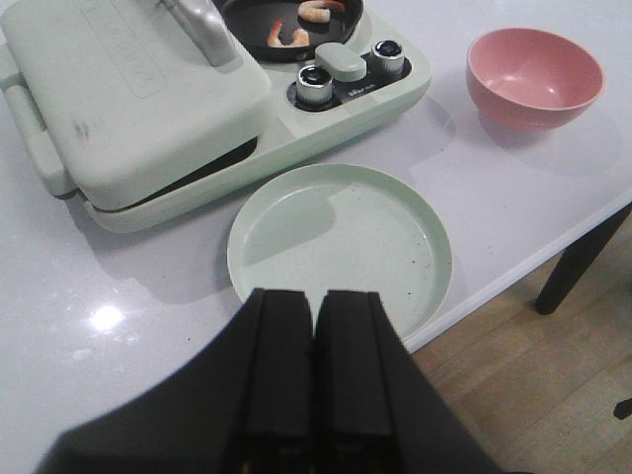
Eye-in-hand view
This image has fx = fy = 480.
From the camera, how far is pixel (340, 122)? 0.438 m
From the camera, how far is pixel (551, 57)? 0.537 m
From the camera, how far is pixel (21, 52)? 0.414 m
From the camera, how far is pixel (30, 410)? 0.339 m
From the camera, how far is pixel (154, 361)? 0.361 m
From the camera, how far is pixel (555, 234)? 0.441 m
